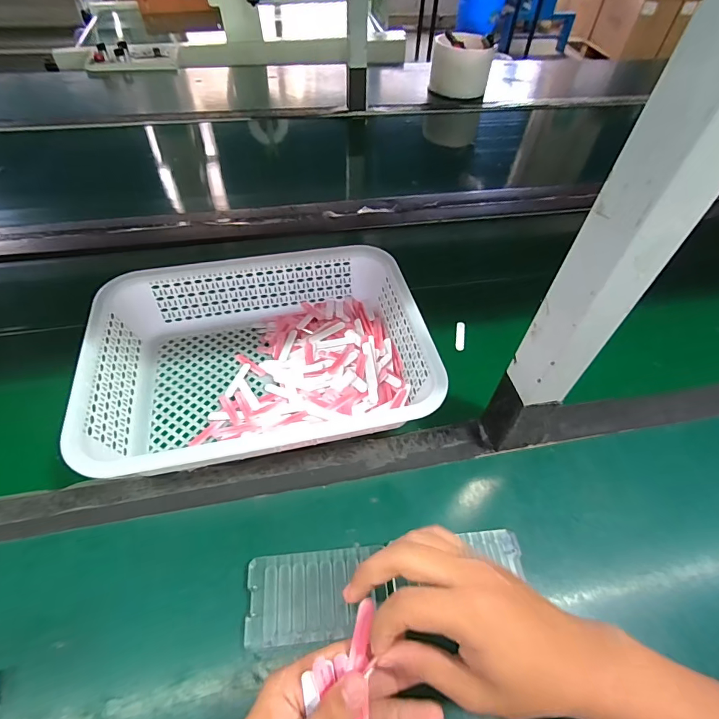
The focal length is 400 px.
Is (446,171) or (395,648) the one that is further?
(446,171)

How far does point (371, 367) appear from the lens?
483 mm

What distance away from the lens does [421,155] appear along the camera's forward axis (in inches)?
48.90

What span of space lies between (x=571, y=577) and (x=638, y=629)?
6.1 cm

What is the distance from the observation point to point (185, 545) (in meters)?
0.379

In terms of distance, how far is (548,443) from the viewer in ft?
1.487

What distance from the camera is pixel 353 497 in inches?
15.94

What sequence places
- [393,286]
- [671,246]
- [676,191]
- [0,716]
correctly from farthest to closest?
[393,286] → [0,716] → [671,246] → [676,191]

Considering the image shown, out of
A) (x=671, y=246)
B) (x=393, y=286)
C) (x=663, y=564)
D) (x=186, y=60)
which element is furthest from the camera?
(x=186, y=60)

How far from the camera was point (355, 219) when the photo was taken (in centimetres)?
72.8

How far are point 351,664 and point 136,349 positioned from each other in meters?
0.417

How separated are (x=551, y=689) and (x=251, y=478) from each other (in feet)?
0.977

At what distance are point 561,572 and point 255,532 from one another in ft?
0.947

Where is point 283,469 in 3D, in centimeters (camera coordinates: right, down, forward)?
(-8.0, 11.6, 42.2)

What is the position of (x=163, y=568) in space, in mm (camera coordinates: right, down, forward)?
(-177, 190, 366)

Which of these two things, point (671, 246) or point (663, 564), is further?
point (663, 564)

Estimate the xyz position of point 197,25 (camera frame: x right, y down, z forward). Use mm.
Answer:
(-647, -1338, 1616)

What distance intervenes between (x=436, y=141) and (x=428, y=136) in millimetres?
28

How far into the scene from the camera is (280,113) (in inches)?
40.00

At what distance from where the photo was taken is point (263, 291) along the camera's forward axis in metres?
0.539

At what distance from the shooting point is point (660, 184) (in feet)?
0.699

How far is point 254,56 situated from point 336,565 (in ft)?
4.987

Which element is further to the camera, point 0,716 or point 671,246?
point 0,716
